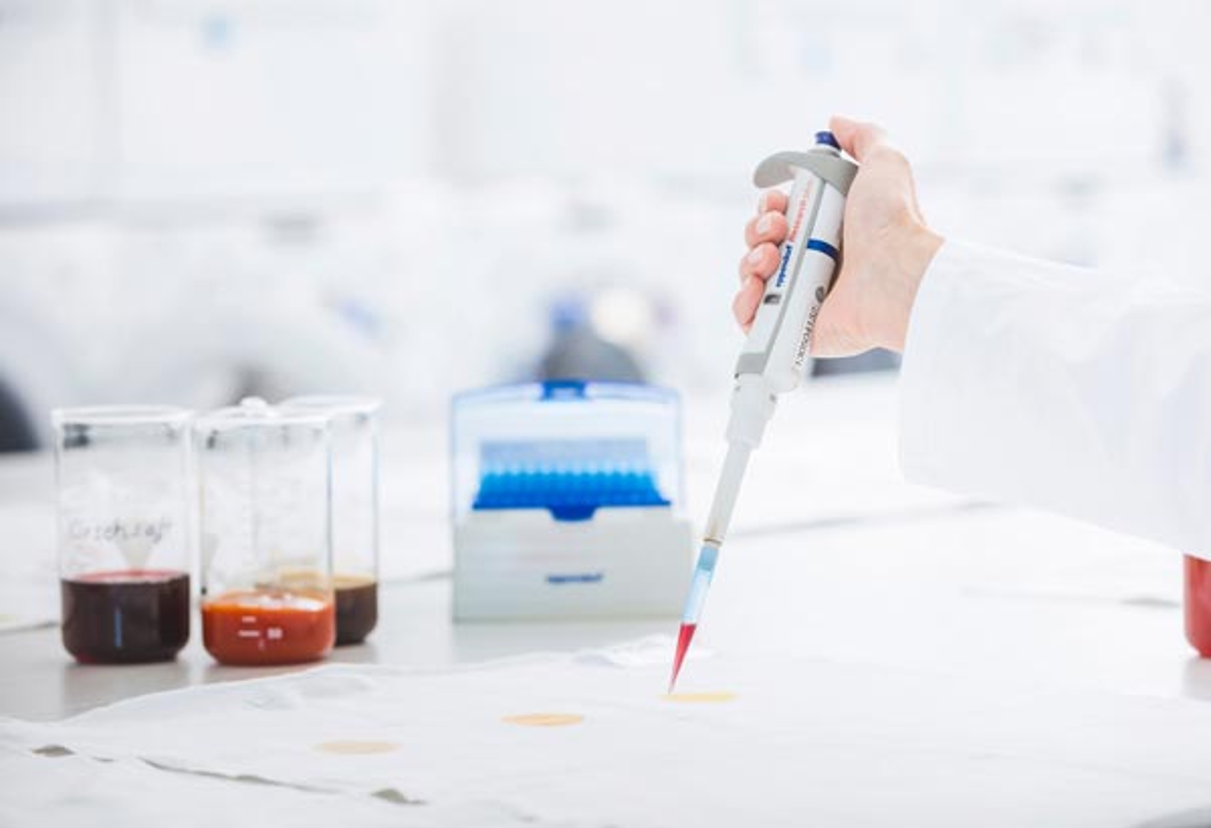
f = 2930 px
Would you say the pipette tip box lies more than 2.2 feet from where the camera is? yes
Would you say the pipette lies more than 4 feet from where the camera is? yes
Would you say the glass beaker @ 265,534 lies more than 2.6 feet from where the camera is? yes
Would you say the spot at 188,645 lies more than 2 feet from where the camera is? yes
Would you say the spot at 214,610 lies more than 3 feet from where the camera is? yes
